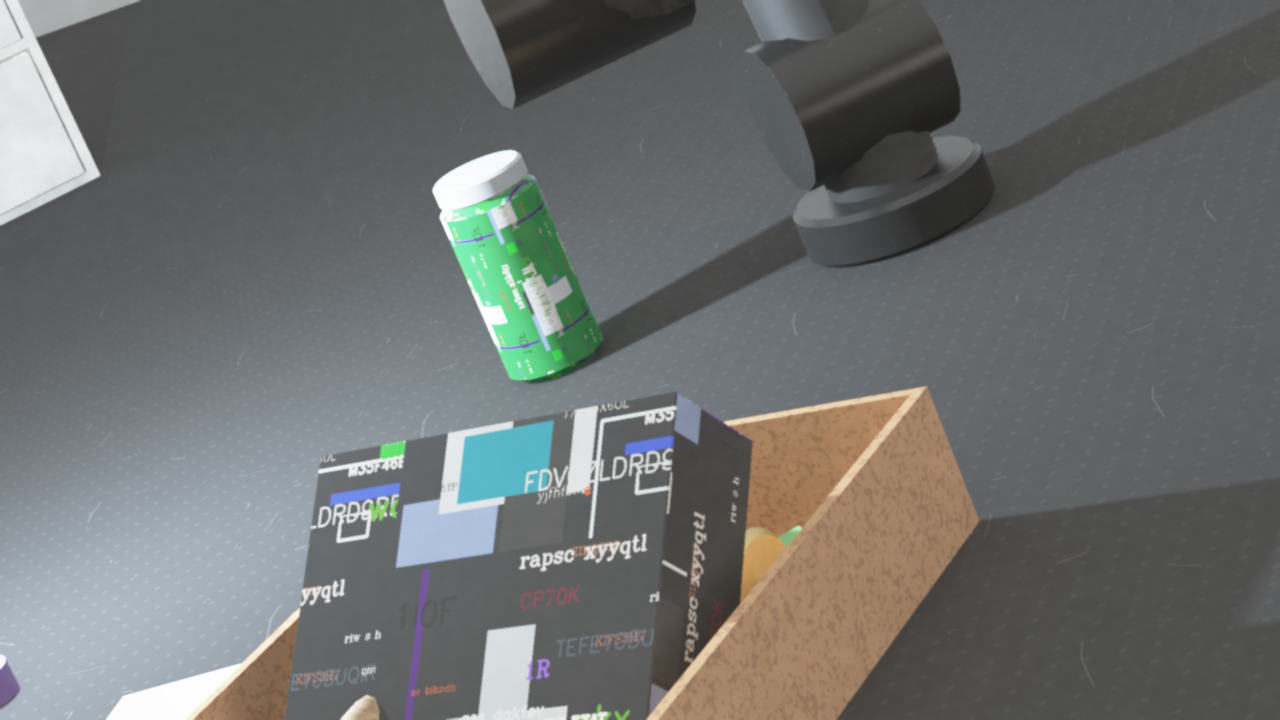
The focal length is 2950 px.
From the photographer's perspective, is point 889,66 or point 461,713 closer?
point 461,713

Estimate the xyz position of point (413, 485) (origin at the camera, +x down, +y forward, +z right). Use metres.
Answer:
(0.059, 1.387, -0.106)

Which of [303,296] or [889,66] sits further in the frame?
[303,296]

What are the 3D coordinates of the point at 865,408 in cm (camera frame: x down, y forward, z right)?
(2.4, 143.7, 11.0)

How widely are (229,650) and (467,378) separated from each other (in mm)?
363

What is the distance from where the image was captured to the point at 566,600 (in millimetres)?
1307

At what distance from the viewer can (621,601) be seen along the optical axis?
4.226 ft

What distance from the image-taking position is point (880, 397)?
1.433m

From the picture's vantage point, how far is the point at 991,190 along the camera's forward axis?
6.244 feet

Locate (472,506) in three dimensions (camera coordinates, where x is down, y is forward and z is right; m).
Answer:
(0.067, 1.360, -0.077)

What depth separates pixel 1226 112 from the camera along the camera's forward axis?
6.189ft

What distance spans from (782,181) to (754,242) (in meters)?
0.126

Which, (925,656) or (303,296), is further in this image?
(303,296)

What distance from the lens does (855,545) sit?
52.89 inches

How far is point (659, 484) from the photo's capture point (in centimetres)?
130.0

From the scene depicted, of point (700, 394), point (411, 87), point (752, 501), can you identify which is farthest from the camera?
point (411, 87)

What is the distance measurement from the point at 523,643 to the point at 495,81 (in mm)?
373

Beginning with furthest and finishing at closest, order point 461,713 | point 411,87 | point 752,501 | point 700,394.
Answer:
1. point 411,87
2. point 700,394
3. point 752,501
4. point 461,713

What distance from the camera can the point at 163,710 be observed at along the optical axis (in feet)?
5.353

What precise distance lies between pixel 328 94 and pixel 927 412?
1.803 meters

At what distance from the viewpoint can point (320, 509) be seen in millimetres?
1418

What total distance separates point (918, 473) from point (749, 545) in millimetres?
100

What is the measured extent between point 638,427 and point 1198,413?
1.022ft
